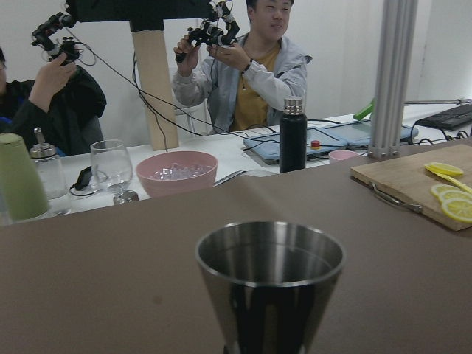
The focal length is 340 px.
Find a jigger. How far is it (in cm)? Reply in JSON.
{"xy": [276, 305], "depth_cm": 16.2}
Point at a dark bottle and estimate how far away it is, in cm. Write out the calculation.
Location: (293, 119)
Opposite edges: (280, 134), (306, 134)
Apparent size = 306 - 280 = 26 px
True size ≈ 6.5 cm
Distance = focal length × true size / apparent size = 340 × 6.5 / 26 = 85.0 cm
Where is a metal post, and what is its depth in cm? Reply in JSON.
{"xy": [389, 62], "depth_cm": 68.9}
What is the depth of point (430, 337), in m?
0.339
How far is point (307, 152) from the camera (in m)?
1.051
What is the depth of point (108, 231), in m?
0.544
